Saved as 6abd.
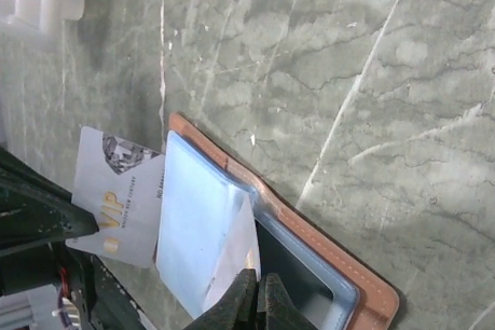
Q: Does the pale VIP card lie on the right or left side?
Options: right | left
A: left
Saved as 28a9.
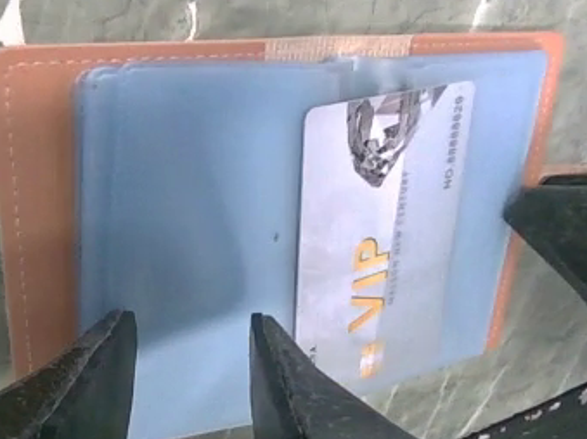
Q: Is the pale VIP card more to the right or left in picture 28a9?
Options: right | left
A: right
